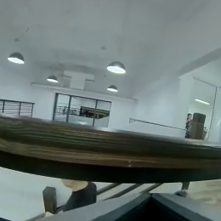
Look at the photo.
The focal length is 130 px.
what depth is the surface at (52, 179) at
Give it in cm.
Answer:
approx. 159.6 centimeters
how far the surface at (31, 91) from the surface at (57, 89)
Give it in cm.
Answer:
approx. 155.2 centimeters
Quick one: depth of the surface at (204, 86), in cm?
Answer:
approx. 272.5 centimeters
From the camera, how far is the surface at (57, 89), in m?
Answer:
approx. 7.129 meters
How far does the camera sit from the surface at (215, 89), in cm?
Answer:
approx. 270.8 centimeters
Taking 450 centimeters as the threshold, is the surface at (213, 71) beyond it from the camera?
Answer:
no
